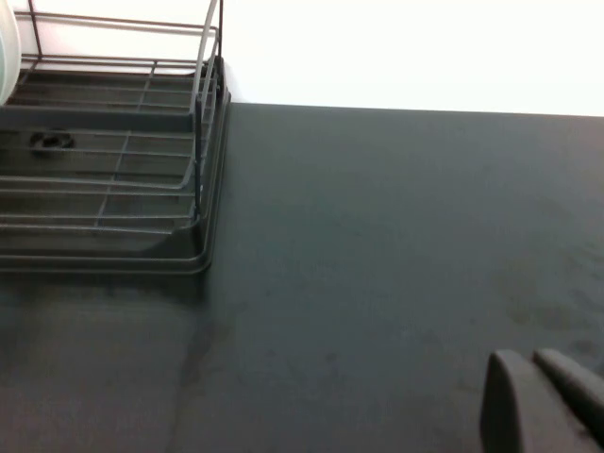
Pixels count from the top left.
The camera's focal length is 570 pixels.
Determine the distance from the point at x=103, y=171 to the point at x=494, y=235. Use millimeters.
338 millimeters
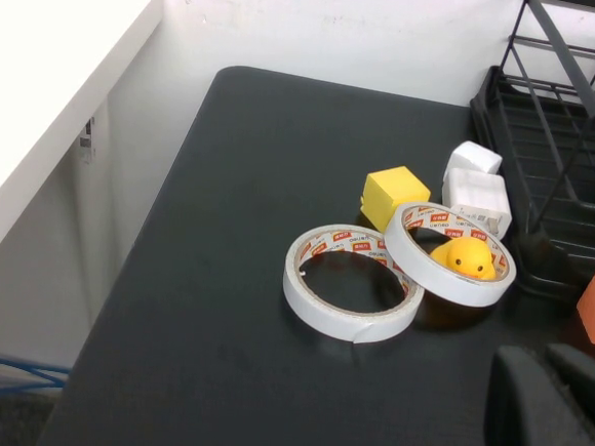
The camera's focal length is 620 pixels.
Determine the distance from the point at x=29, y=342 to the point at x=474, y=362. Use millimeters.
855 millimeters
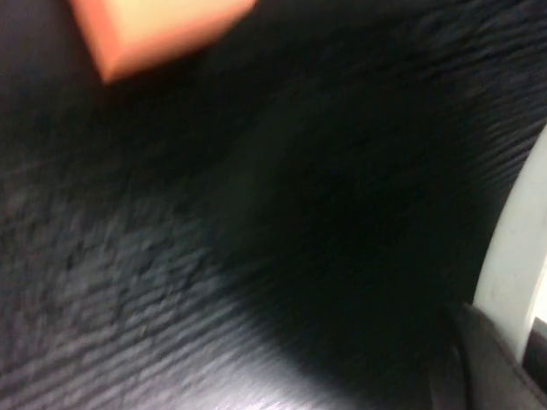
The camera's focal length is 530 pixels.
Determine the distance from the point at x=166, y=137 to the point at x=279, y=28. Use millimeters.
61 millimeters
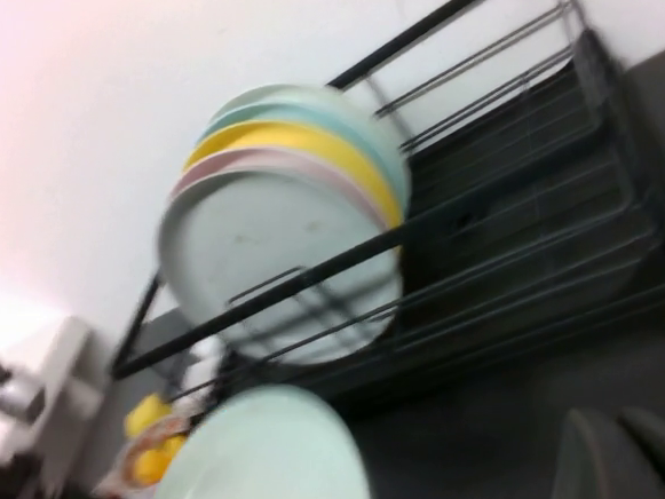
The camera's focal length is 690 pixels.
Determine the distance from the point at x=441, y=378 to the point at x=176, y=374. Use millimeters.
349 millimeters
